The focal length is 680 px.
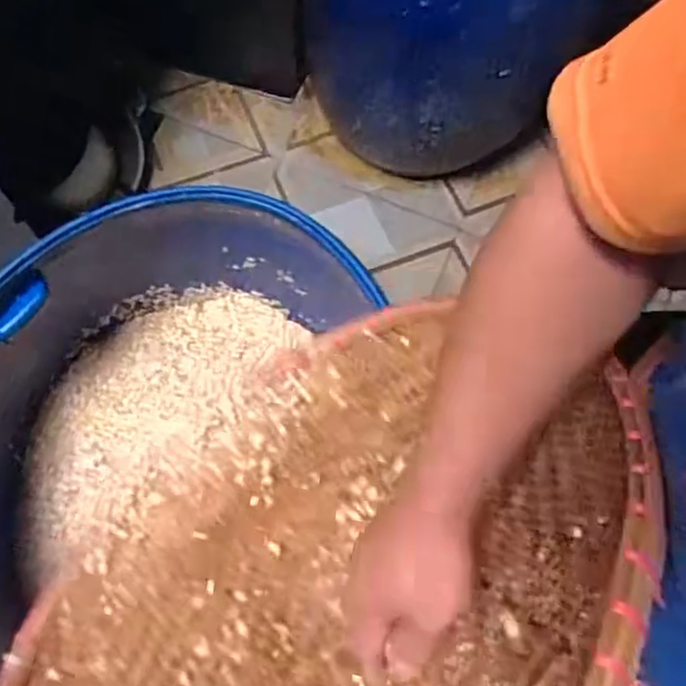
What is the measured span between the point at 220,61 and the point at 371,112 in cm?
39.8

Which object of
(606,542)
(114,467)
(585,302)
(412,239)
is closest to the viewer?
(585,302)

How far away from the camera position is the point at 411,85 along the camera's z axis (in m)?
1.080

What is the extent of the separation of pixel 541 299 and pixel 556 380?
4.8 centimetres

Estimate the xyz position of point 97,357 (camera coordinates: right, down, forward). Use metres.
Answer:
(-0.416, 0.022, 1.121)

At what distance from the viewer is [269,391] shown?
2.594 feet

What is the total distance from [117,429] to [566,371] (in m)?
0.799

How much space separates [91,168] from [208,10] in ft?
1.357

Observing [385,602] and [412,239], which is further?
[412,239]

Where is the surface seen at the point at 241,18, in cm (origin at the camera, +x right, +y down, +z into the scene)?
(-19.1, -61.2, 119.2)

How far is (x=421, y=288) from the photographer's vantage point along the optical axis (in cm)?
139.4

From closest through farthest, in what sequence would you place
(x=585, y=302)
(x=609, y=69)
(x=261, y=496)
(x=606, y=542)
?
(x=609, y=69) < (x=585, y=302) < (x=606, y=542) < (x=261, y=496)

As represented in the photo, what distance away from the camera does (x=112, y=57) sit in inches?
47.92

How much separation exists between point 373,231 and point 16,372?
2.414 ft

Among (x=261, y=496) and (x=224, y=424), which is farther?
(x=224, y=424)

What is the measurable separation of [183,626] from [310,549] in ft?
0.469

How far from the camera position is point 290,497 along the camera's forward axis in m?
0.725

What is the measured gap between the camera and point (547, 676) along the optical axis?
1.458ft

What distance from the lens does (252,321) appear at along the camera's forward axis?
3.608 ft

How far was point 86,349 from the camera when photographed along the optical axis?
3.689 feet

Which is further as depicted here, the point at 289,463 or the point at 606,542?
the point at 289,463

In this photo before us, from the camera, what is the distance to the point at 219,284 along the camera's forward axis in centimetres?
110.0

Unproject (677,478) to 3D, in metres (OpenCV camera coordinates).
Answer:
(0.155, 0.059, 0.382)
